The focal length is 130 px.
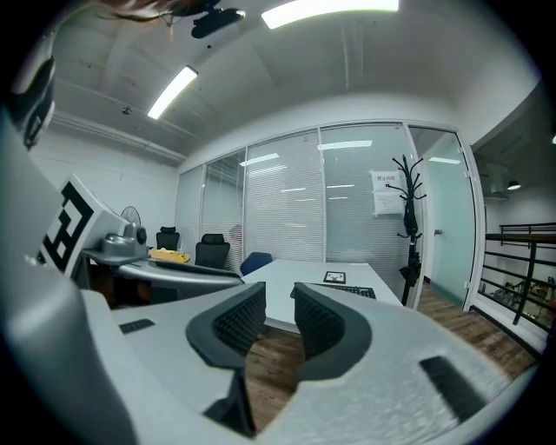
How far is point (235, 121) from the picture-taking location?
83.07 inches

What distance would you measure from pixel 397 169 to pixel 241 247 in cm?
217.8

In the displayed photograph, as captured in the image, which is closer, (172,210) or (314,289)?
(314,289)

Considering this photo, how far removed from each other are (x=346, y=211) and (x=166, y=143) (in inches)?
178.41

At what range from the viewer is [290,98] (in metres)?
1.658

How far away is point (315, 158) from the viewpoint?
4.791 ft

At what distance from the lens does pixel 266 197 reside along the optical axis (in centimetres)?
170.3

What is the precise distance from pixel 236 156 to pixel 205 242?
4.866 feet

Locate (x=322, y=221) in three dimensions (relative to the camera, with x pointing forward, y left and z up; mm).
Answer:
(1385, -478, -33)

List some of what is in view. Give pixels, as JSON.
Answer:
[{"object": "keyboard", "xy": [349, 292]}]

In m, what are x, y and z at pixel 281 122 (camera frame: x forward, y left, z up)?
(1.690, -0.030, 1.433)

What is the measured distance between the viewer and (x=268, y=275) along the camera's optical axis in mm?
964

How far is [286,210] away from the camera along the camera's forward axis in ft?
5.155

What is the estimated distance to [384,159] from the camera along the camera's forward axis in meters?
1.128

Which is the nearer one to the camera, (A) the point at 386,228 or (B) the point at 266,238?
(A) the point at 386,228

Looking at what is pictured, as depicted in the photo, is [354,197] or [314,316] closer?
[314,316]

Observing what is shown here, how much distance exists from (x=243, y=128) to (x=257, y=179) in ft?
3.649

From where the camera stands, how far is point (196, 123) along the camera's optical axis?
8.453 ft
